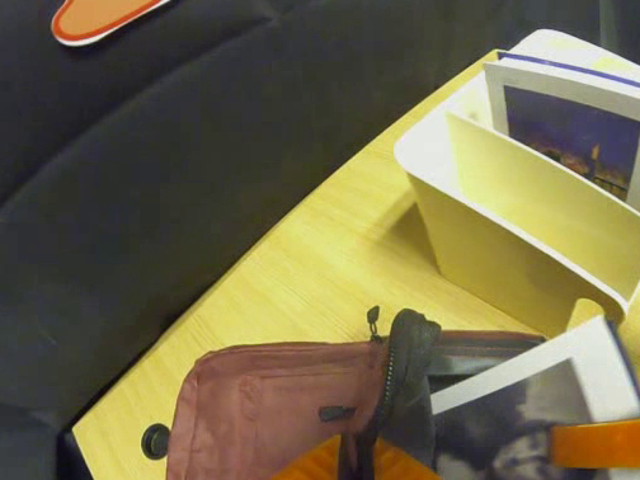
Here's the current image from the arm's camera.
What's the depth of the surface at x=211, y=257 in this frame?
about 52.5 centimeters
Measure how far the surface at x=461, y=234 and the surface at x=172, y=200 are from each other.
about 30.0 centimeters
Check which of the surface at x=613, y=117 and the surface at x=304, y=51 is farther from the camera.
the surface at x=304, y=51
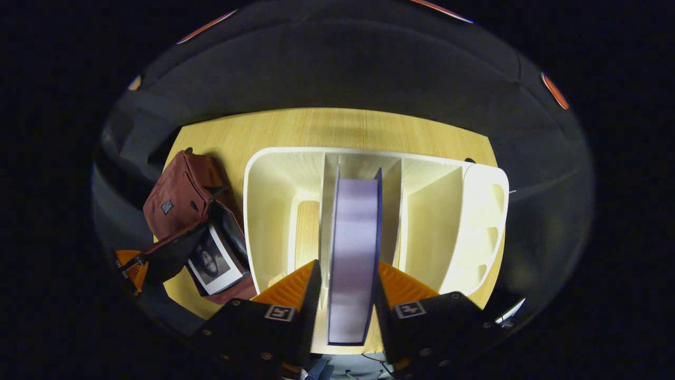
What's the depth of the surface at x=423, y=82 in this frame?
about 18.7 centimeters
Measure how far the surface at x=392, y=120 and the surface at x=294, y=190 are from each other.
about 29.1 centimeters
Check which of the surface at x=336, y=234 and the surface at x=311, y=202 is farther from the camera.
the surface at x=311, y=202
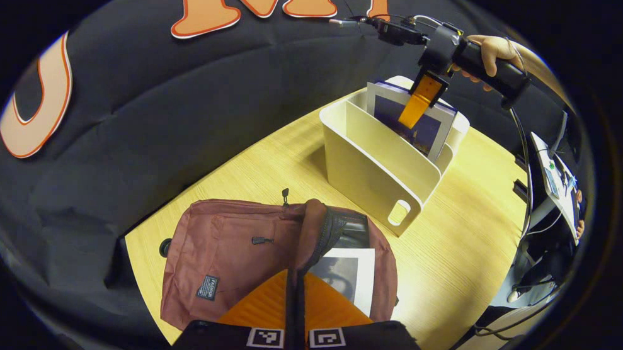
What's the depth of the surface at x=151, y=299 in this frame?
about 26.0 centimeters
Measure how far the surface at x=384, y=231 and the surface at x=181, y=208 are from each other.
about 49.3 centimeters
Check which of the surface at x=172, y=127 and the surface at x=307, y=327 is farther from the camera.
the surface at x=172, y=127
